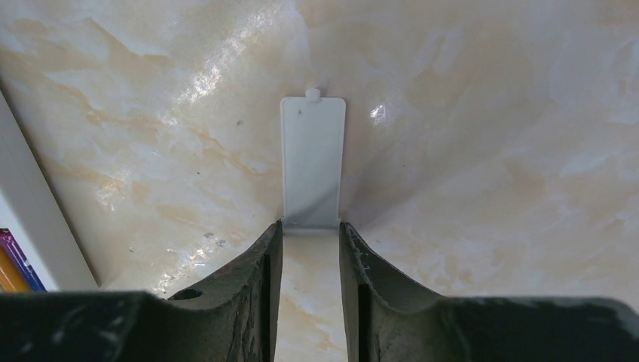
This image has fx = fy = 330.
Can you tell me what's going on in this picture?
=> Dark gripper fingers are positioned at the end of a flat, pale rectangular piece with a small tab, above a glossy beige marbled surface, with part of a white box-like object at the left edge.
I want the one farther from the camera, the surface at 288,275 or the surface at 121,142. Format: JSON
=> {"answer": "surface at 288,275"}
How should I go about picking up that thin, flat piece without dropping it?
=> Grip it gently by its opposite edges.
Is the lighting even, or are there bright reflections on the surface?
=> There are bright reflections scattered across the shiny marbled surface.
Looking at this photo, what's the depth of the small loose white plate near 313,155? I need it in centimeters. Format: JSON
=> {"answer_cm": 13.1}
